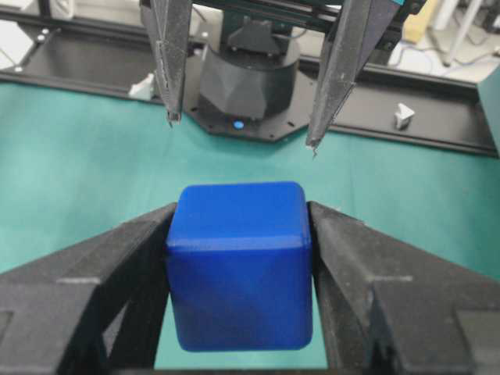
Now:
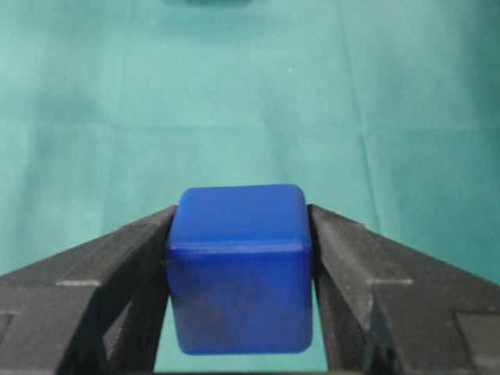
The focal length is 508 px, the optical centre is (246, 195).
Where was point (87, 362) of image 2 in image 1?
on the gripper
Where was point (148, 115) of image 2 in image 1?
hidden
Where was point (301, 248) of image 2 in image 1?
moved
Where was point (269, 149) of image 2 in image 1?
hidden
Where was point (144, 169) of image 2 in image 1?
hidden
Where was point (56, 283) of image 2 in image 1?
on the gripper
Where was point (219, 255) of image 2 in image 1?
moved
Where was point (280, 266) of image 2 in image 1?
moved
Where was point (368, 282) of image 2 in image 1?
on the gripper
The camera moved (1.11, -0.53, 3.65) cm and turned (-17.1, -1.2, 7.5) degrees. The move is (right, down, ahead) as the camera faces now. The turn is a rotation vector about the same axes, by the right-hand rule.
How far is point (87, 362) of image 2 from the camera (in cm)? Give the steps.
Match in image 1: it moves with the camera, so can't triangulate
Depth ≈ 8.4 cm
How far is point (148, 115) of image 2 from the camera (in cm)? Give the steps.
Match in image 1: hidden, so can't triangulate
Depth ≈ 46.4 cm
